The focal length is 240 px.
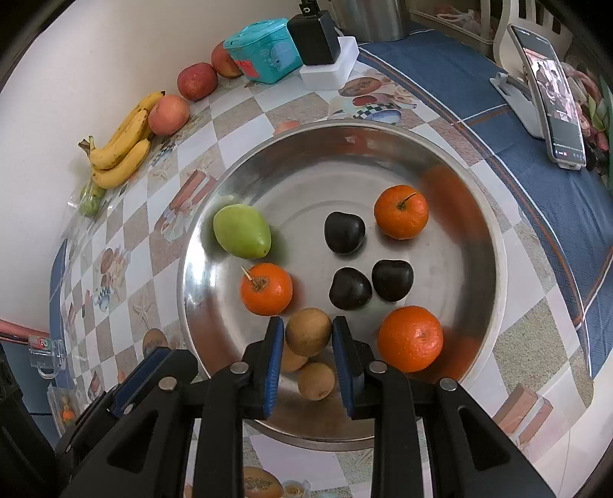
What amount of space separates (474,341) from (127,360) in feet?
1.140

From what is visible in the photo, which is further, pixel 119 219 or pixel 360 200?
pixel 119 219

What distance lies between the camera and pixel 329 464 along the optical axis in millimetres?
125

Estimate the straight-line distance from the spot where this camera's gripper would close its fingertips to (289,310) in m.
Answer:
0.041

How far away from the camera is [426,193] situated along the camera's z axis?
0.488 ft

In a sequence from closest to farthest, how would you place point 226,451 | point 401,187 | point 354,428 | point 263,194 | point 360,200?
point 226,451
point 354,428
point 401,187
point 360,200
point 263,194

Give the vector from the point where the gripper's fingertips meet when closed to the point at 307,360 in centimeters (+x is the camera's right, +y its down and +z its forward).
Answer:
(0.1, 2.9, 2.1)

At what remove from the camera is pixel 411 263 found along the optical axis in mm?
149

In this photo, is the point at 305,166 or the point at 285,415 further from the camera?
the point at 305,166

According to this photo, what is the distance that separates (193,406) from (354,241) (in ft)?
0.417

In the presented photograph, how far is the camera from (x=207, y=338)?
16.1cm

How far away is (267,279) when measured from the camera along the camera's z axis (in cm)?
14.7

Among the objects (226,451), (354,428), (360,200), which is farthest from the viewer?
(360,200)

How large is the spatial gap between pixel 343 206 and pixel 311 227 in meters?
0.029

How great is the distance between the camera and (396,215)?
0.134 metres

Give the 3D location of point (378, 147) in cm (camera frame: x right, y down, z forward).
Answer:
(5.5, -8.8, 15.7)

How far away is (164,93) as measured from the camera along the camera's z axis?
0.277 m

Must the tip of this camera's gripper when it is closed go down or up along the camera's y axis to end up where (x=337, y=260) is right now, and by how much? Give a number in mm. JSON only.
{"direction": "up", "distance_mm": 39}

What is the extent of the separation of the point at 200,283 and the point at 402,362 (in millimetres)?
156

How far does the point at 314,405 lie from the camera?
0.138m

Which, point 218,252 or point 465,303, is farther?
point 218,252

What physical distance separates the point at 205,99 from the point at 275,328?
396 millimetres

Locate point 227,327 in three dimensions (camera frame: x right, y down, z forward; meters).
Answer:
(-0.062, 0.050, 0.174)

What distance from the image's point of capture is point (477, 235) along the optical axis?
0.119 m

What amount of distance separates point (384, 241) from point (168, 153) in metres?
0.321

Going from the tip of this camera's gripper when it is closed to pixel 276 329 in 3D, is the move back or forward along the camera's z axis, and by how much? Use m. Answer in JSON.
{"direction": "back", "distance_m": 0.025}

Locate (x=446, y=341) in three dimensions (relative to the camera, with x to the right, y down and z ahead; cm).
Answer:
(9.0, 4.9, 12.4)
